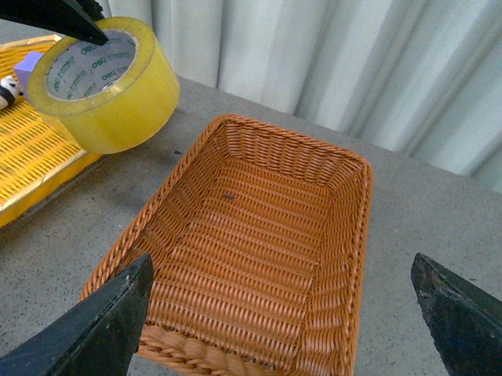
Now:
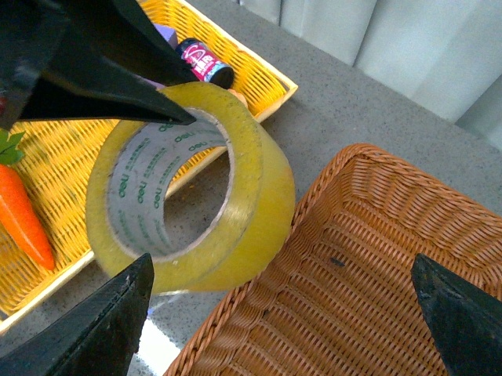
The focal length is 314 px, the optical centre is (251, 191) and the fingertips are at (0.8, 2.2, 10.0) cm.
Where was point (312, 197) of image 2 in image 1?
[198, 145]
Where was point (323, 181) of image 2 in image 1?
[204, 136]
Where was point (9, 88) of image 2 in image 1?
out of view
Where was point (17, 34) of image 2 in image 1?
out of view
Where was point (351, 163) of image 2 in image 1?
[222, 127]
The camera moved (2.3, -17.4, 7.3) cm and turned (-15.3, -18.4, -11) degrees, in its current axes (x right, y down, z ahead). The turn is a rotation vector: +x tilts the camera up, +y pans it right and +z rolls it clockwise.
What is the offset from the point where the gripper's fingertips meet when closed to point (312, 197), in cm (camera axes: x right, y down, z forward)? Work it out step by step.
In image 1: (198, 145)
Lens distortion: small
Without the rotation = (198, 145) rotated by (15.3, 18.4, 11) degrees = (319, 53)
Parallax in y = 53 - 197 = -144 px
Pixels from centre = 53 - 191 = -138 px
Depth = (focal length × move down - pixels from centre × move ahead) / parallax = (314 × (-17.4) - (-138) × 7.3) / (-144) = (-5463.6 - (-1007.4)) / (-144) = -4456.2 / (-144) = 30.9 cm
Right of the camera = (x - centre x) × depth / focal length = (312 - 251) × 30.9 / 314 = 6.0 cm
Down from the camera = (y - centre y) × depth / focal length = (197 - 191) × 30.9 / 314 = 0.6 cm
From the fingertips = (right, down, depth) - fingertips = (6.0, 0.6, 30.9) - (0.8, 2.2, 10.0) = (5.2, -1.6, 20.9) cm
Between the fingers? no
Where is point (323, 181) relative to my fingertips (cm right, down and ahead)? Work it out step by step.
In image 1: (204, 136)
Lens distortion: small
Without the rotation = (204, 136) rotated by (15.3, 18.4, 11) degrees = (327, 43)
Parallax in y = 43 - 181 = -138 px
Pixels from centre = 43 - 191 = -148 px
Depth = (focal length × move down - pixels from centre × move ahead) / parallax = (314 × (-17.4) - (-148) × 7.3) / (-138) = (-5463.6 - (-1080.4)) / (-138) = -4383.2 / (-138) = 31.8 cm
Right of the camera = (x - centre x) × depth / focal length = (323 - 251) × 31.8 / 314 = 7.3 cm
Down from the camera = (y - centre y) × depth / focal length = (181 - 191) × 31.8 / 314 = -1.0 cm
From the fingertips = (right, down, depth) - fingertips = (7.3, -1.0, 31.8) - (0.8, 2.2, 10.0) = (6.5, -3.2, 21.8) cm
Between the fingers? no
